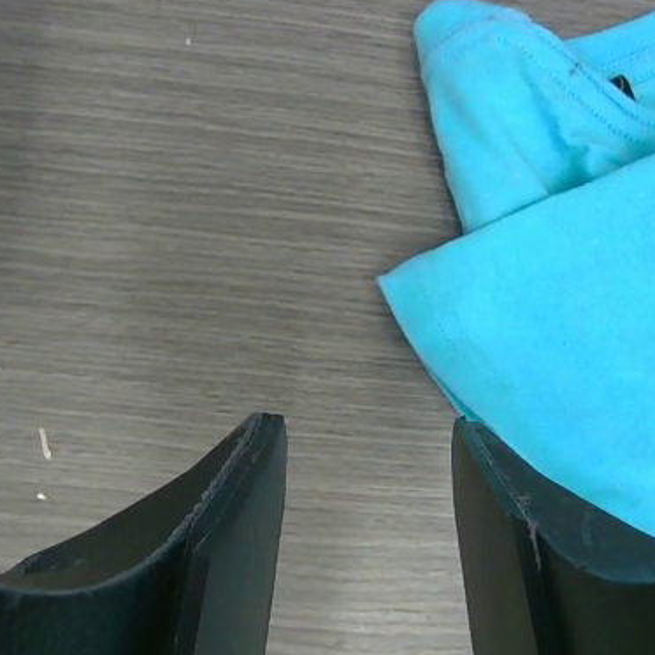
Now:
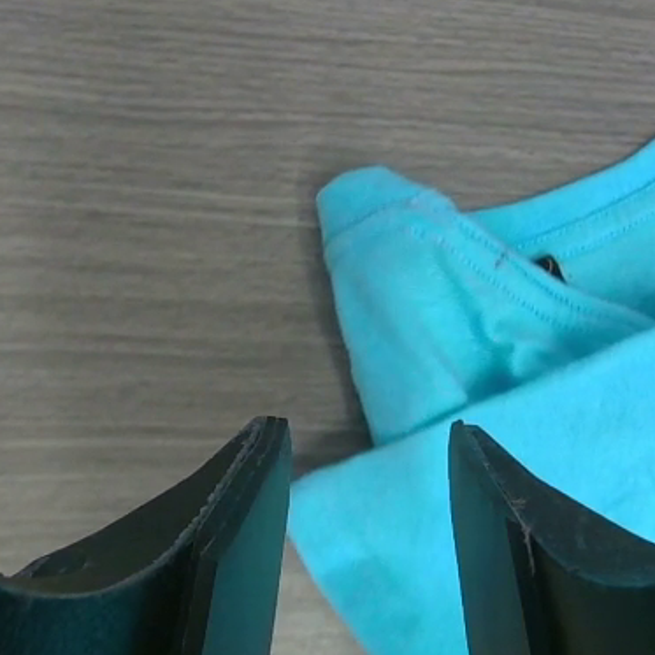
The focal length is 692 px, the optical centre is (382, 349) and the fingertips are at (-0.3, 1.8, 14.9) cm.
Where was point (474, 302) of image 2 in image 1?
[551, 107]
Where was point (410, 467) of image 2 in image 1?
[497, 254]
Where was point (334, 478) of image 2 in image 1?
[429, 263]
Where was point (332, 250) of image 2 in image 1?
[428, 64]
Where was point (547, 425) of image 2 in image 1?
[619, 216]
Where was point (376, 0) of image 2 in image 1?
out of view
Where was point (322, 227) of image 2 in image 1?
[418, 45]
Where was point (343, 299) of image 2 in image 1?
[437, 105]
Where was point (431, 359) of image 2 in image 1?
[514, 156]
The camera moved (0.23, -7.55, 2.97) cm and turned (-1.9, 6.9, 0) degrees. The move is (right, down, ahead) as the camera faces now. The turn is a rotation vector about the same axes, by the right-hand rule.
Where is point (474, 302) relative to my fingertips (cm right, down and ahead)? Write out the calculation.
Same point in image 1: (551, 107)
Lens distortion: small
Without the rotation = (551, 107) rotated by (1.9, -6.9, 0) degrees = (466, 87)
Parallax in y = 87 - 302 = -215 px
Pixels from centre = 87 - 349 = -262 px
Depth = (focal length * move down - pixels from centre * move ahead) / parallax = (692 * (-7.55) - (-262) * 2.97) / (-215) = (-5224.6 - (-778.14)) / (-215) = -4446.46 / (-215) = 20.7 cm
Right of the camera = (x - centre x) * depth / focal length = (474 - 382) * 20.7 / 692 = 2.8 cm
Down from the camera = (y - centre y) * depth / focal length = (302 - 349) * 20.7 / 692 = -1.4 cm
Offset = (right, down, depth) - fingertips = (2.8, -1.4, 20.7) - (-0.3, 1.8, 14.9) = (3.1, -3.2, 5.8) cm
Would the fingertips close on that exact spot? no
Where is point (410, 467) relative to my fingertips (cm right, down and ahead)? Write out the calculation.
Same point in image 1: (497, 254)
Lens distortion: small
Without the rotation = (497, 254) rotated by (1.9, -6.9, 0) degrees = (413, 232)
Parallax in y = 232 - 467 = -235 px
Pixels from centre = 232 - 349 = -117 px
Depth = (focal length * move down - pixels from centre * move ahead) / parallax = (692 * (-7.55) - (-117) * 2.97) / (-235) = (-5224.6 - (-347.49)) / (-235) = -4877.11 / (-235) = 20.8 cm
Right of the camera = (x - centre x) * depth / focal length = (410 - 382) * 20.8 / 692 = 0.8 cm
Down from the camera = (y - centre y) * depth / focal length = (467 - 349) * 20.8 / 692 = 3.5 cm
Offset = (right, down, depth) - fingertips = (0.8, 3.5, 20.8) - (-0.3, 1.8, 14.9) = (1.1, 1.7, 5.9) cm
Would the fingertips close on that exact spot? no
